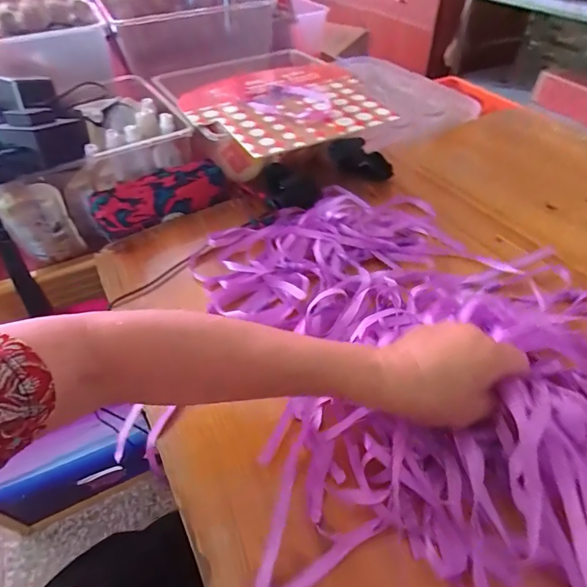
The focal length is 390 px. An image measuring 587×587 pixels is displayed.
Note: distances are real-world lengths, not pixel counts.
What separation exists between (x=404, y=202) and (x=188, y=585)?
574mm

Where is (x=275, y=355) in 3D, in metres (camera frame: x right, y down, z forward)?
(-0.013, 0.042, 0.271)

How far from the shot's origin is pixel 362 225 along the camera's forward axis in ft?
1.63

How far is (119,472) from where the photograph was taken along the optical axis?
96.1cm

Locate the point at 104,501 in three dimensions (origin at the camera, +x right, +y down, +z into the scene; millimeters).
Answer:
(-484, 535, 1013)

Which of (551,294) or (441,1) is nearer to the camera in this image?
(551,294)

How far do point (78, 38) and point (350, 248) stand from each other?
598 millimetres

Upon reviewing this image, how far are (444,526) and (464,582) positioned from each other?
32 mm

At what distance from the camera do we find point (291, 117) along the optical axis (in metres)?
0.56

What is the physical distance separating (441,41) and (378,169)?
63.93 inches

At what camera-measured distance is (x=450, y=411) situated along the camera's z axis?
27.4 centimetres

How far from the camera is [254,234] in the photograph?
0.51 meters

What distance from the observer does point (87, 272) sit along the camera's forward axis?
566 millimetres

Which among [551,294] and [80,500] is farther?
[80,500]

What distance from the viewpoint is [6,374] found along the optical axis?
0.21 meters

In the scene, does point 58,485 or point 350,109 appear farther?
point 58,485

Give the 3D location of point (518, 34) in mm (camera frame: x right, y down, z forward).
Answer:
(1005, -1154, 1761)

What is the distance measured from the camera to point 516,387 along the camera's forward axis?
10.99 inches

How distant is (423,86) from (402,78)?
0.06m

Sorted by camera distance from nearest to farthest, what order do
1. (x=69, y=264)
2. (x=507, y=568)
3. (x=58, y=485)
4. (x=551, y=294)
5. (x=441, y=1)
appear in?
1. (x=507, y=568)
2. (x=551, y=294)
3. (x=69, y=264)
4. (x=58, y=485)
5. (x=441, y=1)

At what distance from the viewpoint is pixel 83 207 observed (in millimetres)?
566

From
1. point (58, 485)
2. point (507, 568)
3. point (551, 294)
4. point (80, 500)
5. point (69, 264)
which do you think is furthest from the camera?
point (80, 500)

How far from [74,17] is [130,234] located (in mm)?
497
